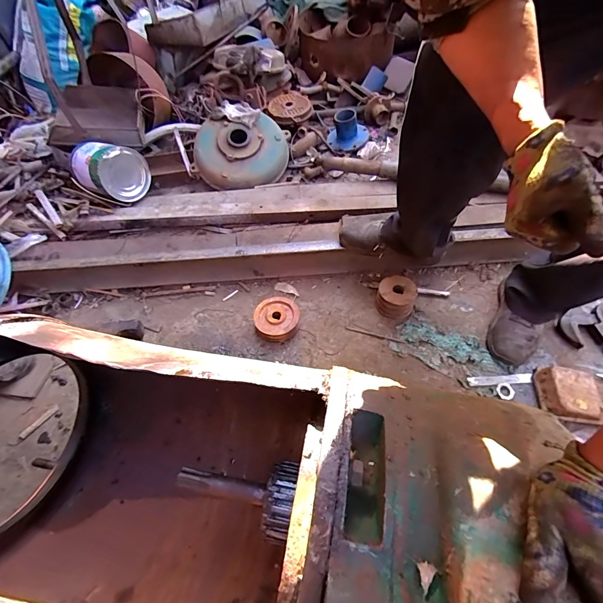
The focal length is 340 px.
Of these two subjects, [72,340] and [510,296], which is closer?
[72,340]

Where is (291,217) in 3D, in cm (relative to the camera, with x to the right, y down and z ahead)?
(-3.0, -26.4, 106.4)

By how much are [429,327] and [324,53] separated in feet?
4.195

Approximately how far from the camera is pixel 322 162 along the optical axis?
1.163 m

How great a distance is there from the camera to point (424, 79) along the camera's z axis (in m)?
0.518

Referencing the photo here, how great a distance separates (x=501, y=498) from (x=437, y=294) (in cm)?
66.1

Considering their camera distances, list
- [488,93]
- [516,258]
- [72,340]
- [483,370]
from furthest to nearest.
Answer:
[516,258]
[483,370]
[72,340]
[488,93]

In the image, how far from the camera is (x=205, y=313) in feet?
2.988

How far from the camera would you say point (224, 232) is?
3.445ft

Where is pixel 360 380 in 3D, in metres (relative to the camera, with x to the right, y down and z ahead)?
(0.076, 0.102, 0.438)

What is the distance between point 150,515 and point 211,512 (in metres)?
0.111

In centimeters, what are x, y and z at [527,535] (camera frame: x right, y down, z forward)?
(17.5, 18.1, 26.3)

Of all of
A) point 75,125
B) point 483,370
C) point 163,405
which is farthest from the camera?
point 75,125

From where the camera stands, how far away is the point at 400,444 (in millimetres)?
349

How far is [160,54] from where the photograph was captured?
1.323 meters

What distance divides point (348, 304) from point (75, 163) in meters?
0.952

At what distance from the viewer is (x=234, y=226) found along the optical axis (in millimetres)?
1075

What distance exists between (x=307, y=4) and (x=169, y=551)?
2018mm

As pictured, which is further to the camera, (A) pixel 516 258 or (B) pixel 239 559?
(A) pixel 516 258

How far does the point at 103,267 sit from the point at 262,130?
67.3 cm

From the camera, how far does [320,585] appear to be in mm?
284

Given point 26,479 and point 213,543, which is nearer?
point 213,543

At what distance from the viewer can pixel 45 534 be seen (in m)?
0.577
